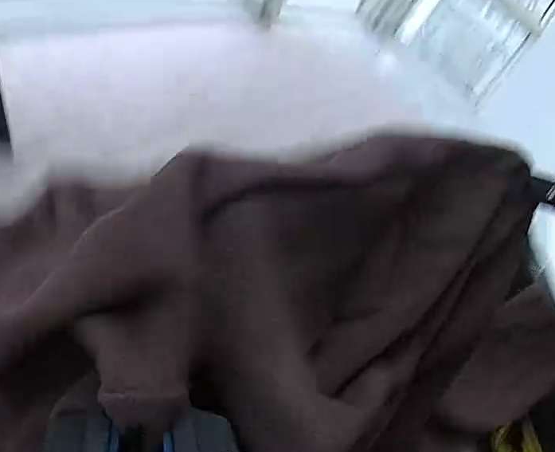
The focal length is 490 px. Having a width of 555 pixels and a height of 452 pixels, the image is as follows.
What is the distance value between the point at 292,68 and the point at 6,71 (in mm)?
492

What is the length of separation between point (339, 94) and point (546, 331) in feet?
1.763

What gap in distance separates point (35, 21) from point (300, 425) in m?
0.523

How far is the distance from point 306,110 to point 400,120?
0.993 ft

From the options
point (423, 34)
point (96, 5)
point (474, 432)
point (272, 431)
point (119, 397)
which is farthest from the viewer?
point (423, 34)

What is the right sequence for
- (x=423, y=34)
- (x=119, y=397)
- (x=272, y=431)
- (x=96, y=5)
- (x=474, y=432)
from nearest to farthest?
(x=119, y=397) → (x=272, y=431) → (x=474, y=432) → (x=96, y=5) → (x=423, y=34)

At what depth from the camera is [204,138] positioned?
0.506m

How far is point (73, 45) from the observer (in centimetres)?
48.7

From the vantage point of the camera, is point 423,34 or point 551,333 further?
point 423,34

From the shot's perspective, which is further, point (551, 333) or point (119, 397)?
point (551, 333)

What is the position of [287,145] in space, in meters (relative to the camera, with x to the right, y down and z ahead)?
(0.014, -0.097, 0.596)

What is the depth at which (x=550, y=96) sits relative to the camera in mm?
1228

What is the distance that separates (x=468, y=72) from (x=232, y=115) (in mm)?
1189

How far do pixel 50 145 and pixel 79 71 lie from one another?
0.434 feet

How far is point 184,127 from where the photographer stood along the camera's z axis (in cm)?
49.7

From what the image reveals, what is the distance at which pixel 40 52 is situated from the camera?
0.448 meters

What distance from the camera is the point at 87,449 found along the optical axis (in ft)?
0.270

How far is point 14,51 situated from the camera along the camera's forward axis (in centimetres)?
42.5

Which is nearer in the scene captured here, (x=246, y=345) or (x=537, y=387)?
(x=246, y=345)

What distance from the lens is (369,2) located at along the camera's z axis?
1.456 m

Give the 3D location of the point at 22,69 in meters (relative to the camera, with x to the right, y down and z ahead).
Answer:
(-0.240, -0.157, 0.413)

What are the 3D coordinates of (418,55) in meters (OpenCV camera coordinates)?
(0.490, -0.549, 1.511)

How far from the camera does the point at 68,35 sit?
0.495 metres
